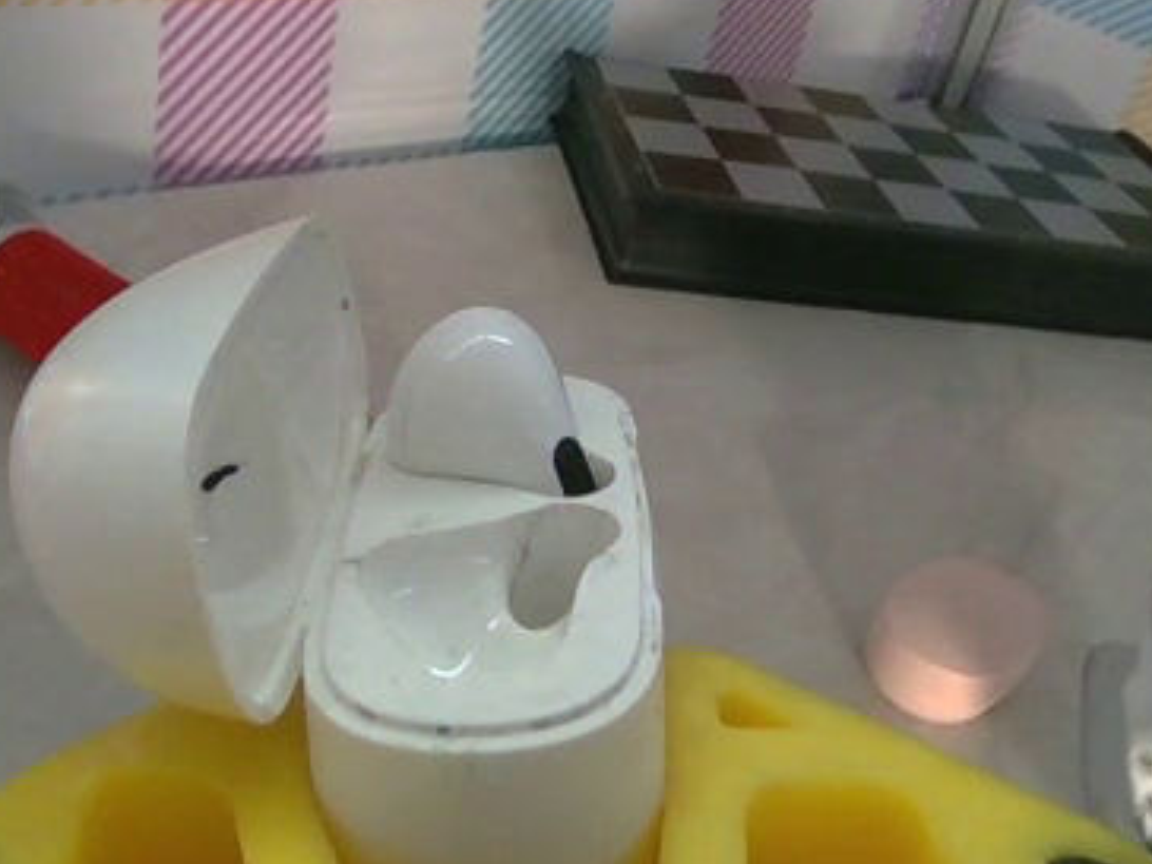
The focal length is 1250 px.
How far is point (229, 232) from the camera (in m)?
0.532
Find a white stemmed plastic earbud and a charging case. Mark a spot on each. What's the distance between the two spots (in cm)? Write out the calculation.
White stemmed plastic earbud: pixel (482, 403), depth ≈ 8.5 cm
Charging case: pixel (229, 536), depth ≈ 6.7 cm
Offset in the image plane ≈ 1.5 cm
Depth offset = 8.5 − 6.7 = 1.8 cm
Distance = √(offset in the image plane² + depth offset²) = √(1.5² + 1.8²) = 2.3 cm
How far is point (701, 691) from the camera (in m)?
0.078
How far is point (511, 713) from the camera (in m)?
0.061
